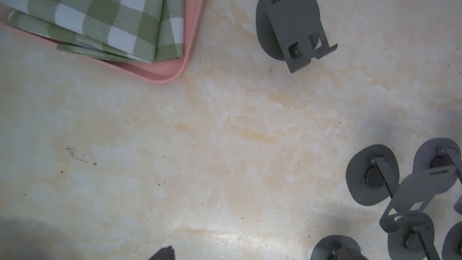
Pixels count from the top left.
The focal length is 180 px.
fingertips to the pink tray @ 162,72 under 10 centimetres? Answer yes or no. no
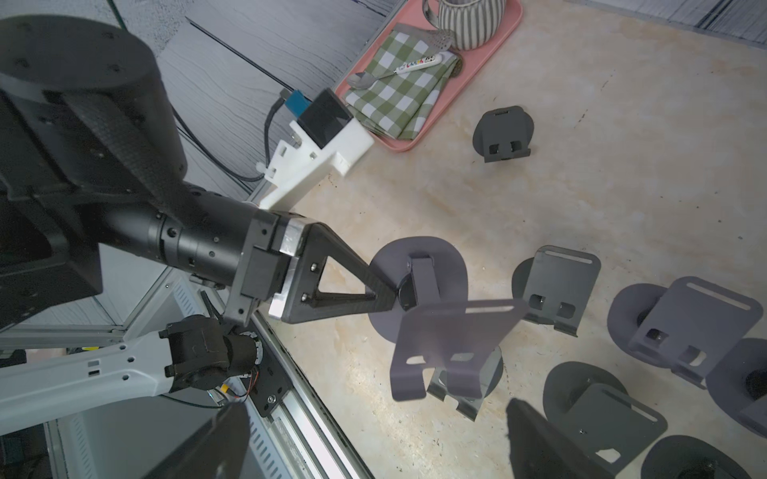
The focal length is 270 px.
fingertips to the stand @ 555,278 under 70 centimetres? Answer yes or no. yes
